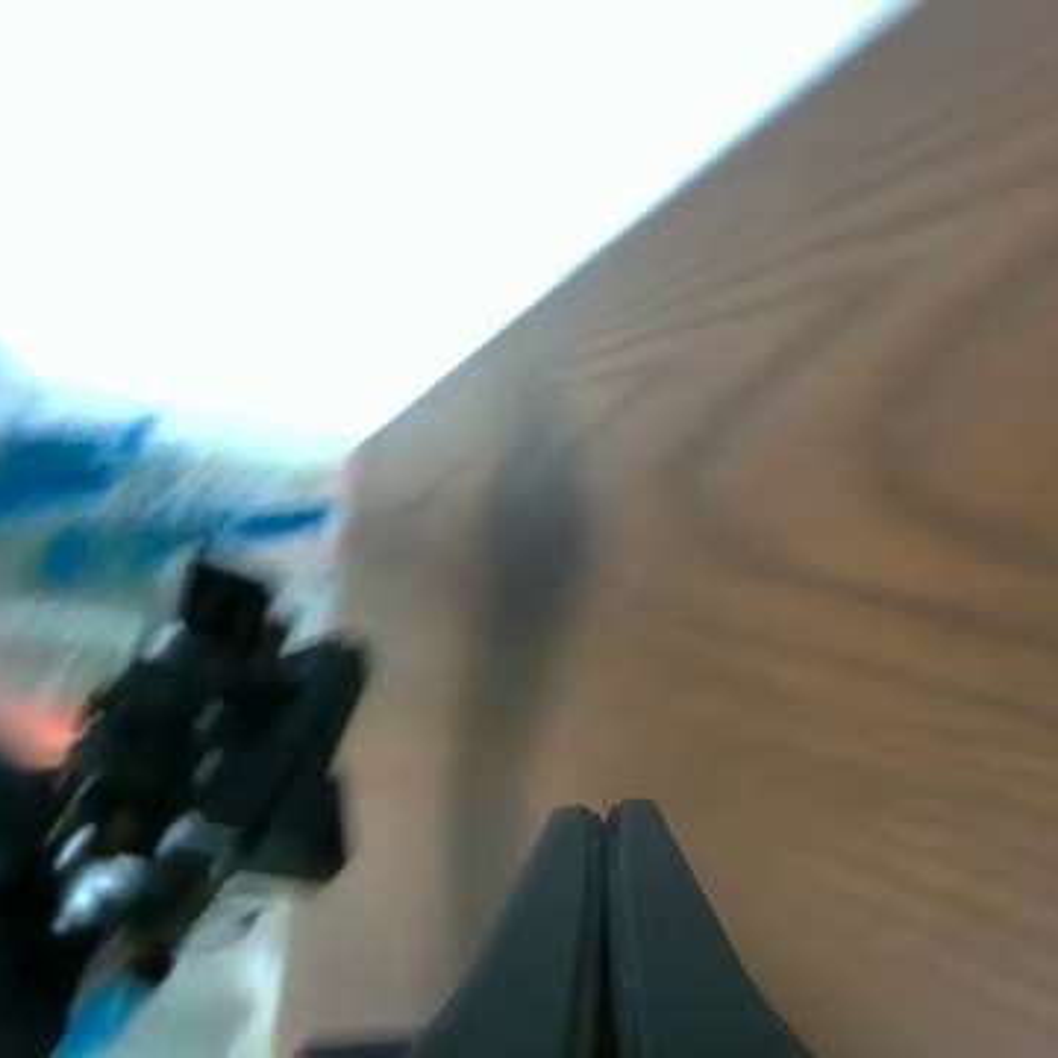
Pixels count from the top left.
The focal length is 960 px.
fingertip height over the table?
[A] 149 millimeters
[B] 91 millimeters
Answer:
B
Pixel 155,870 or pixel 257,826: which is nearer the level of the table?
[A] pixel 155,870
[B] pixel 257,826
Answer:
B
